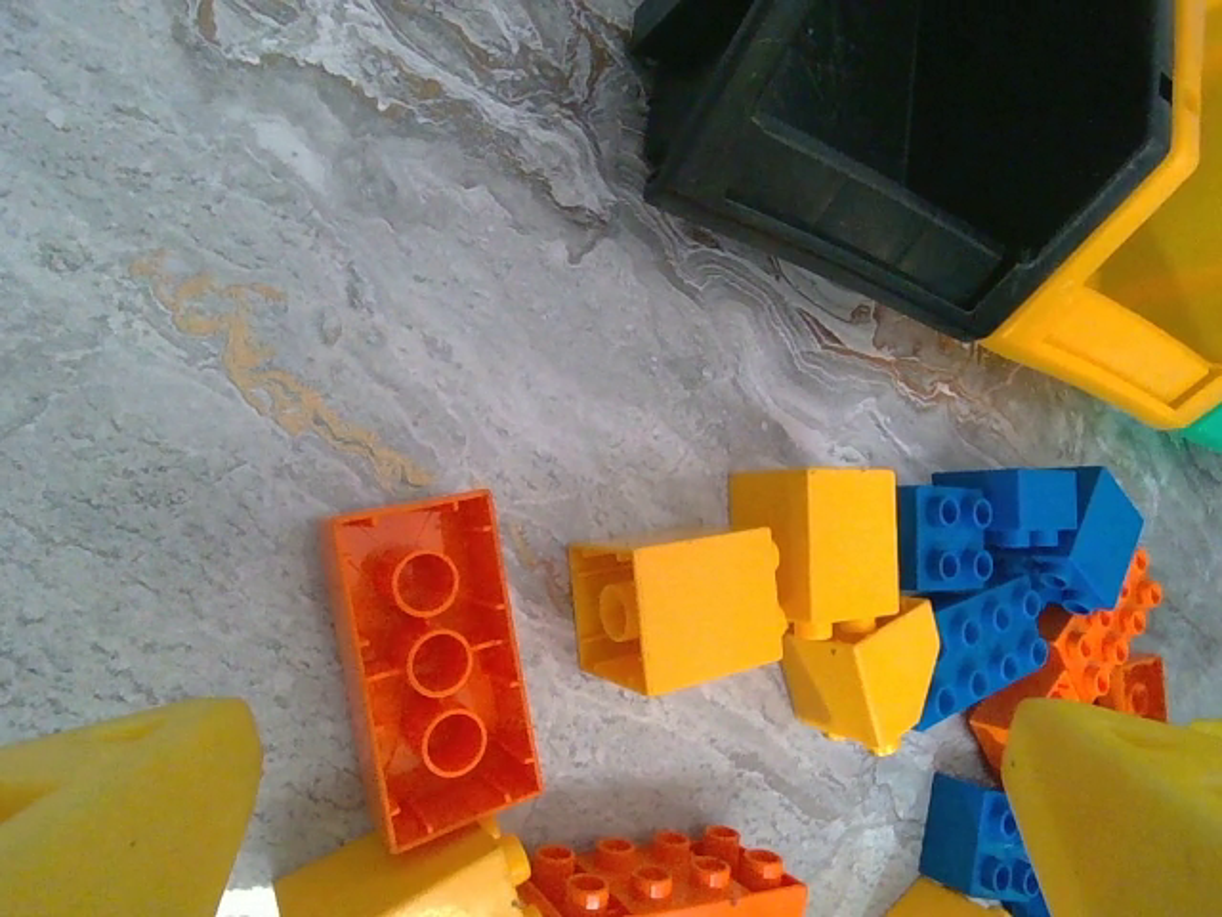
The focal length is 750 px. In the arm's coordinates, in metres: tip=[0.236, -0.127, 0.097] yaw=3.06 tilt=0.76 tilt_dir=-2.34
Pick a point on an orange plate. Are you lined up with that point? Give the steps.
Orange plate: pixel (417, 574)
Spot straight below the gripper: (461, 669)
Error right in the image: about -0.008 m
Error up in the image: about 0.019 m
Image right, in the arm's axes = (cos(yaw), sin(yaw)) = (cos(3.06), sin(3.06)) = (-0.997, 0.082)
Image up, in the arm's axes = (-sin(yaw), cos(yaw)) = (-0.082, -0.997)
Move = error right * image right + error up * image up = -0.008 * (-0.997, 0.082) + 0.019 * (-0.082, -0.997) = (0.006, -0.020) m
Goal = tip + move = (0.236, -0.127) + (0.006, -0.020) = (0.242, -0.147) m
Distance to move = sqrt(0.006^2 + (-0.020)^2) = 0.021 m
Lined up (within 0.02 m)? 0.021 >= 0.02, so no
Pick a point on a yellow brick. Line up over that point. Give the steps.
Yellow brick: pixel (829, 516)
Spot straight below the gripper: (461, 669)
Error right in the image: about 0.090 m
Error up in the image: about 0.031 m
Image right, in the arm's axes = (cos(yaw), sin(yaw)) = (cos(3.06), sin(3.06)) = (-0.997, 0.082)
Image up, in the arm's axes = (-sin(yaw), cos(yaw)) = (-0.082, -0.997)
Move = error right * image right + error up * image up = 0.090 * (-0.997, 0.082) + 0.031 * (-0.082, -0.997) = (-0.092, -0.024) m
Goal = tip + move = (0.236, -0.127) + (-0.092, -0.024) = (0.144, -0.151) m
Distance to move = sqrt((-0.092)^2 + (-0.024)^2) = 0.095 m
Already lined up (within 0.02 m)? 0.095 >= 0.02, so no
